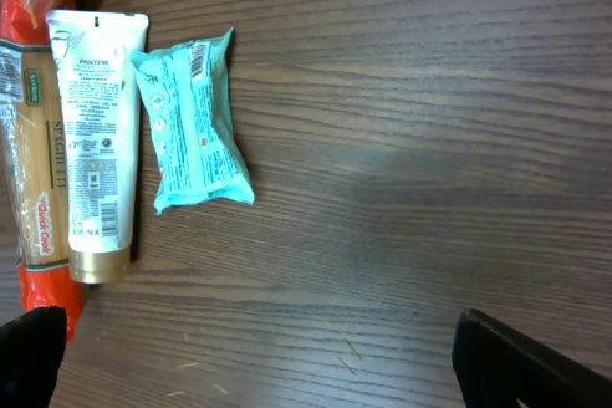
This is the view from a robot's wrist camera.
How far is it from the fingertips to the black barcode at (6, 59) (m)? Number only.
0.312

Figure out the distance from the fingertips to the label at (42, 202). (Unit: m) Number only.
0.284

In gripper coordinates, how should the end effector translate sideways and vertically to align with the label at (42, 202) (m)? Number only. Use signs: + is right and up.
[-0.172, -0.077]

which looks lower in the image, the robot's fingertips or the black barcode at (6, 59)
the robot's fingertips

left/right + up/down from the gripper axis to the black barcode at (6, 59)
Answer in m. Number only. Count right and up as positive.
[-0.192, 0.030]

